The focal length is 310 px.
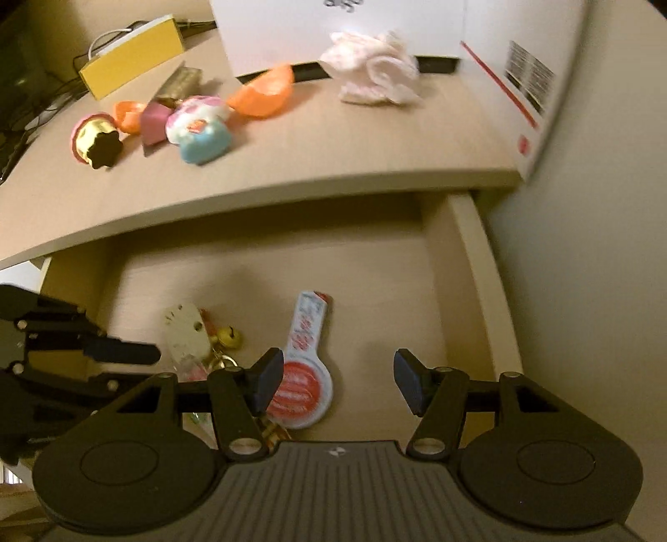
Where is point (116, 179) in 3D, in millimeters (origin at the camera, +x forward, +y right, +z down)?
(199, -184, -89)

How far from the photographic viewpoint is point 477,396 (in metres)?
0.081

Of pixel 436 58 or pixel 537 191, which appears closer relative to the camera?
pixel 537 191

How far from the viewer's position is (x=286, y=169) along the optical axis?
171 millimetres

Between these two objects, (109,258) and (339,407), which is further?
(109,258)

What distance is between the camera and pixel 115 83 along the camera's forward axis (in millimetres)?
336

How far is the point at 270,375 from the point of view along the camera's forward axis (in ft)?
0.344

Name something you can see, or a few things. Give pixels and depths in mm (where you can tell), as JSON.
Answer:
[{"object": "open drawer", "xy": [471, 271]}, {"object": "yellow box", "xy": [134, 54]}, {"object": "gold bell", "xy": [229, 336], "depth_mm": 231}, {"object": "white carton", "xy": [500, 63], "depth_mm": 138}, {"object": "white charm", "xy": [186, 334], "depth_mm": 237}, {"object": "gold-pink toy", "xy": [94, 140], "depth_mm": 187}]

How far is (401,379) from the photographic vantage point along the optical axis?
0.364 ft

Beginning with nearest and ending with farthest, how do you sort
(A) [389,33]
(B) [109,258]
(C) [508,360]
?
1. (C) [508,360]
2. (A) [389,33]
3. (B) [109,258]

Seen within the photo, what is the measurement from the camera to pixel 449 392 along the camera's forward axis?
7.9cm

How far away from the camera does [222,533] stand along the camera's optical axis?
0.033m

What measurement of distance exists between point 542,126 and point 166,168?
24.2 centimetres

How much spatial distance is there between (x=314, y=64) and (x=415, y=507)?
0.282 meters

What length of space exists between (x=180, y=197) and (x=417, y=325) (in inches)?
7.49

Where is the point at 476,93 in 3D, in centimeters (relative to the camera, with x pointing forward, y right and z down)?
(18.9, 10.7, -14.9)

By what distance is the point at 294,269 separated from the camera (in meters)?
0.265

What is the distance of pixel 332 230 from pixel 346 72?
0.460ft
